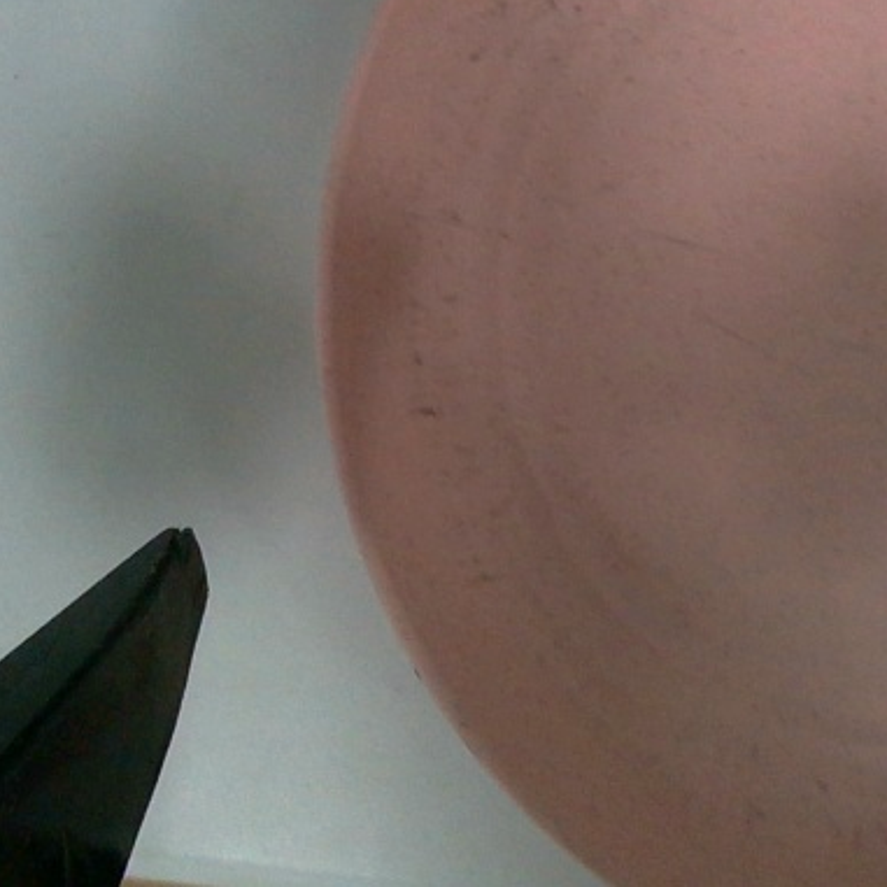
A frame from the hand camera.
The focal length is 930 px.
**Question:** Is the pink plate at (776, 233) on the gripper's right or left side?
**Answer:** For the pink plate at (776, 233), it's right.

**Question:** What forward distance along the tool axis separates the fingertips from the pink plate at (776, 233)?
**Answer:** Approximately 3.2 inches.

